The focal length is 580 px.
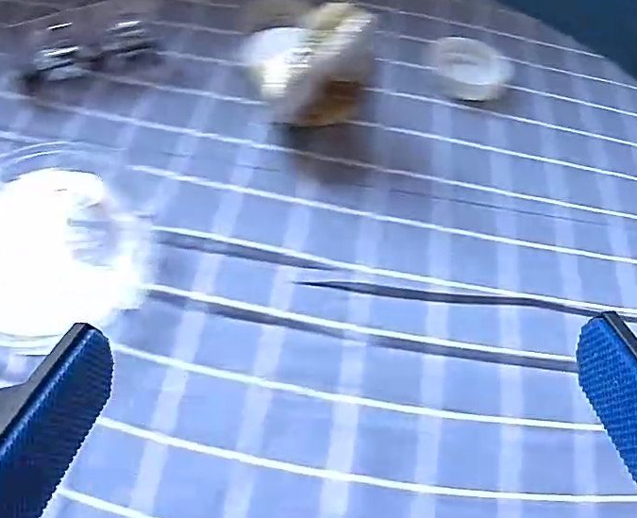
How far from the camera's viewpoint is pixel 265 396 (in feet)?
0.584

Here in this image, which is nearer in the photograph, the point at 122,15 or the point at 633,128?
the point at 122,15

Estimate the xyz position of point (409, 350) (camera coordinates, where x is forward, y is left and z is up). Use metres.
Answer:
(0.191, -0.030, -0.031)

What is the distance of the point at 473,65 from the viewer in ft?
0.913

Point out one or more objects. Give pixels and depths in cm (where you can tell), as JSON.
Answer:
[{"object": "small white cap", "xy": [473, 69], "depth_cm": 27.7}, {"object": "yellowish cup", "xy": [317, 64], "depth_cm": 21.3}, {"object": "clear lid", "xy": [43, 253]}, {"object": "cloth", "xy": [393, 508], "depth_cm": 16.0}]

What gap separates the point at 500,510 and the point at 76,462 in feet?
0.416

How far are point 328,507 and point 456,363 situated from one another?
64mm

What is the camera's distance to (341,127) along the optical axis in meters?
0.250

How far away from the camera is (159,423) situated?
0.169 meters

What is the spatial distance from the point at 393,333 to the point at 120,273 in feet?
0.316

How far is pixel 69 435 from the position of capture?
0.096 metres

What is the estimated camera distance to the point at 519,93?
0.278 meters

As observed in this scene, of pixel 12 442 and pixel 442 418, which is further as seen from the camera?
pixel 442 418

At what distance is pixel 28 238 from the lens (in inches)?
7.87

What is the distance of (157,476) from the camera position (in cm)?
15.9

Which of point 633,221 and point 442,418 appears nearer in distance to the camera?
point 442,418

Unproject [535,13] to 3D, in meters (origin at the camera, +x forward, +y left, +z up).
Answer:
(0.510, -0.217, 0.238)

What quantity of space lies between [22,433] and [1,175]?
0.562ft
